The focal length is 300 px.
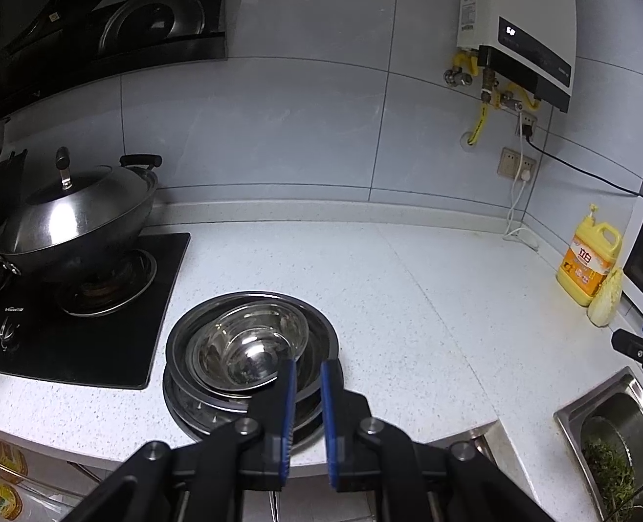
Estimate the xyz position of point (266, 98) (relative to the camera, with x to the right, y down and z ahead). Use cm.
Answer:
(-11.3, -35.0, 57.4)

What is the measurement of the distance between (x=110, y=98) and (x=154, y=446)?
28.49 inches

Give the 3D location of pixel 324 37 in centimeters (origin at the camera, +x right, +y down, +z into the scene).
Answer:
(1.3, -48.2, 51.8)

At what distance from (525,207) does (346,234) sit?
68.0cm

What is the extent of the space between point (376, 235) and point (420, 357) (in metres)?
0.371

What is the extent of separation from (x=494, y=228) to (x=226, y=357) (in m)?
0.886

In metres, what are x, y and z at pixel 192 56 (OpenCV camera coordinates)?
(-0.251, -0.420, 0.465)

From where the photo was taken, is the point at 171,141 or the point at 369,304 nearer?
the point at 369,304

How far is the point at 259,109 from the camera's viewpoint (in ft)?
1.912

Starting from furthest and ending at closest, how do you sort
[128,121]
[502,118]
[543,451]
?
[502,118] → [128,121] → [543,451]

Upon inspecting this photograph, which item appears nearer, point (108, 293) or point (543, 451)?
point (543, 451)

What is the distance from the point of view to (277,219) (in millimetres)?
716

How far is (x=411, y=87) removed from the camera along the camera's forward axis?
609 mm

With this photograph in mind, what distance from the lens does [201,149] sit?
60.2 centimetres

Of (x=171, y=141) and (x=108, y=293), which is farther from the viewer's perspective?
(x=171, y=141)

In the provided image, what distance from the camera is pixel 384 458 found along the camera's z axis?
0.062 metres

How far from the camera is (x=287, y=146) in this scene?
0.642 m

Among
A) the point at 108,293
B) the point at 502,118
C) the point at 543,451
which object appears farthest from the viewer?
the point at 502,118

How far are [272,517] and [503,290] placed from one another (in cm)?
94.6

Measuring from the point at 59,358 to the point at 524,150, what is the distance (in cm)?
120.1

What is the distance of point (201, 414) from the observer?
0.241 metres

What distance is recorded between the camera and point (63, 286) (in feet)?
1.311

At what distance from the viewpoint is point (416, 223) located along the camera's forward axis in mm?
797
